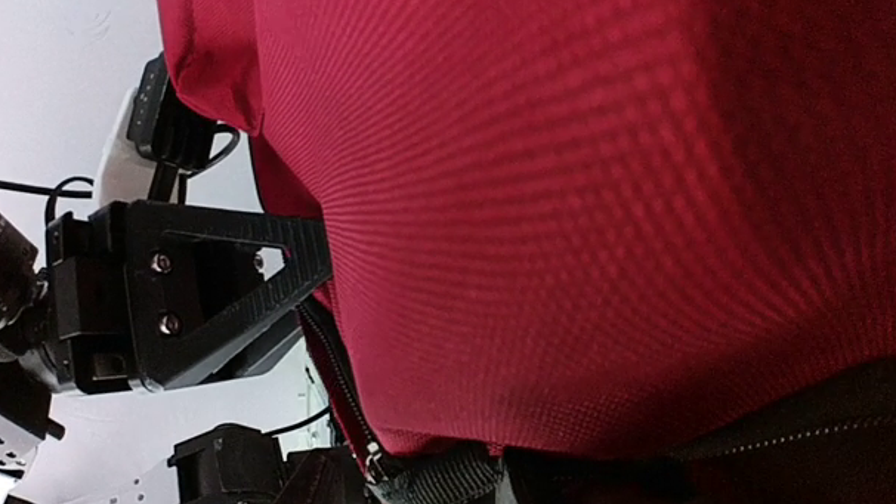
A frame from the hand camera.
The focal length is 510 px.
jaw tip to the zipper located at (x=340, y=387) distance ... 6 cm.
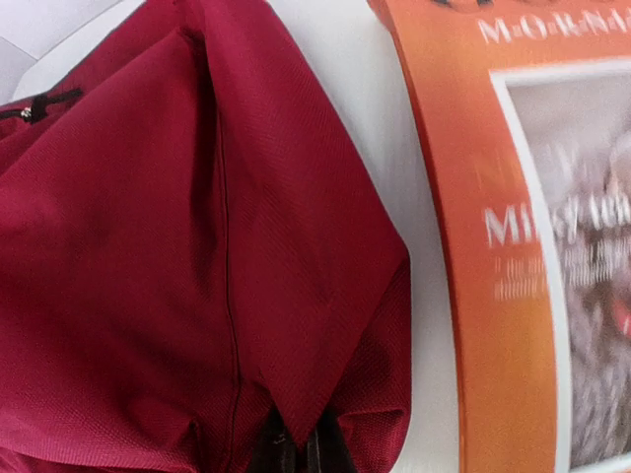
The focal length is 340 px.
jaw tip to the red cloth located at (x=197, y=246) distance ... 9 cm.
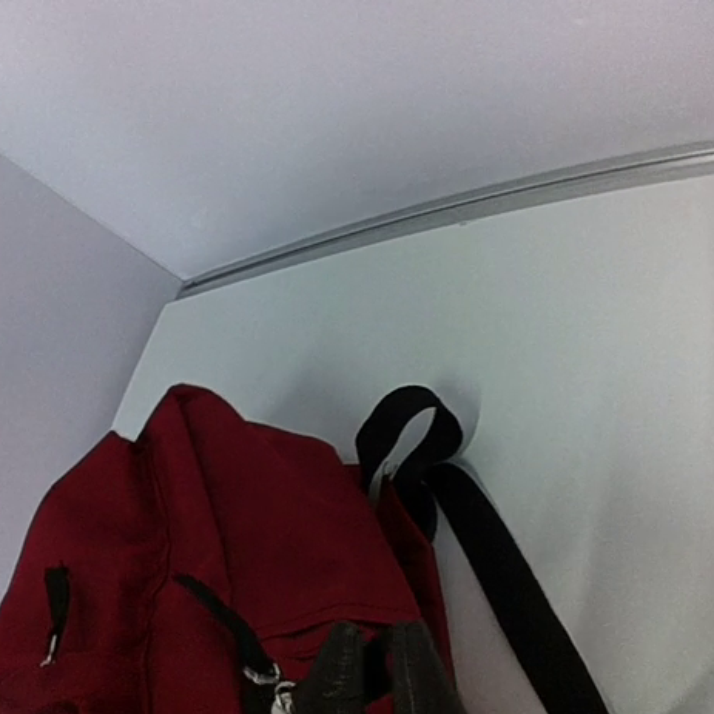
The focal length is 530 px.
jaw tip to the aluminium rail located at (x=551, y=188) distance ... 32 cm.
